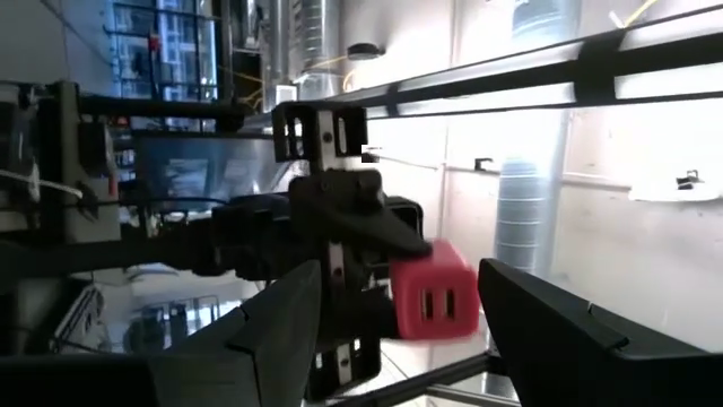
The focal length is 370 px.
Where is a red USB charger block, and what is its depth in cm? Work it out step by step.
Location: (435, 294)
Edges: (430, 254), (441, 338)
Size in pixels = √((441 - 430)² + (338 - 254)²) = 85 px
Physical size ≈ 3.5 cm
Distance from the camera = focal length · physical size / size in pixels = 370 · 3.5 / 85 = 15.2 cm
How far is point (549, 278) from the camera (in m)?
1.941
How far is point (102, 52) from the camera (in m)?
4.635
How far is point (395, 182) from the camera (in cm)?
372.1
